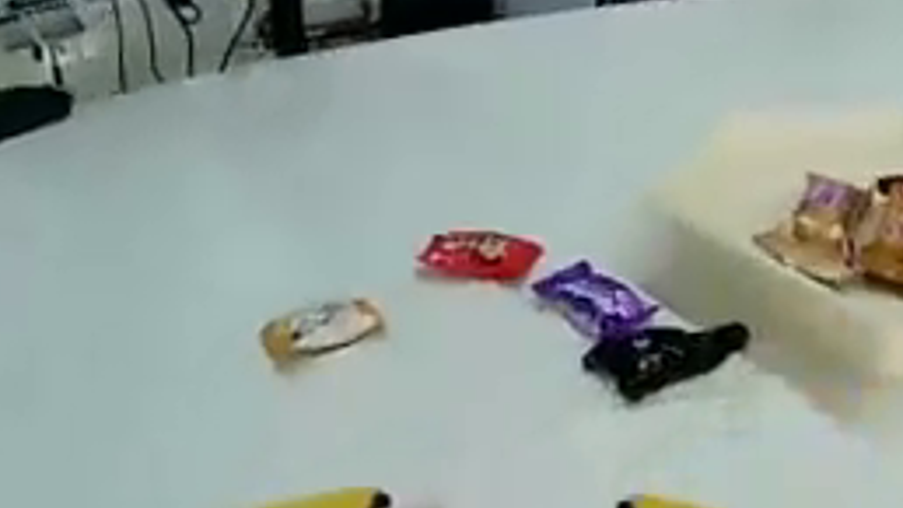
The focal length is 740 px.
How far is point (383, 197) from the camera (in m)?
0.366
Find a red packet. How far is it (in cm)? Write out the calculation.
Position in the image: (474, 254)
Endpoints: (426, 250), (537, 261)
Apparent size = √((537 - 426)² + (261 - 250)²) = 112 px
Real size ≈ 4.5 cm
Depth = focal length × real size / apparent size = 740 × 4.5 / 112 = 29.7 cm
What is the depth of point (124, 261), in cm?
31.3
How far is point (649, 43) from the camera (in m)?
0.668
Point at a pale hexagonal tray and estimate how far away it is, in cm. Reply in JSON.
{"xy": [817, 334], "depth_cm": 21.2}
